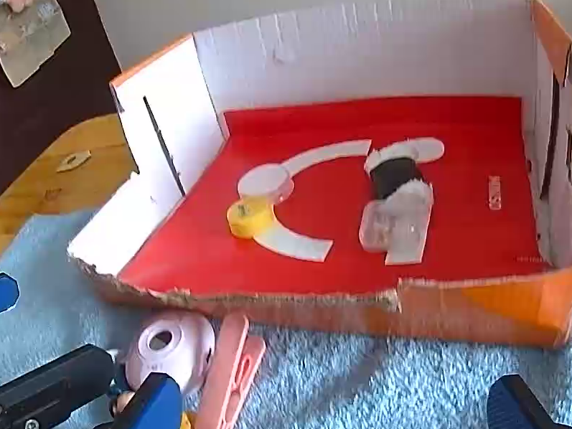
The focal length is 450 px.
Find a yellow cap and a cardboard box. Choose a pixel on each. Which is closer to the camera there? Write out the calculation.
Yellow cap: pixel (249, 215), depth ~ 27.7 cm
Cardboard box: pixel (301, 92), depth ~ 34.5 cm
Depths: 27.7 < 34.5
Closer: yellow cap
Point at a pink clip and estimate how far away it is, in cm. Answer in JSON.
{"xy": [237, 358], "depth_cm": 19.2}
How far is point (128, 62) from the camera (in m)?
1.513
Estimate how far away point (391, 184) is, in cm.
26.2
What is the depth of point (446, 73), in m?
0.301
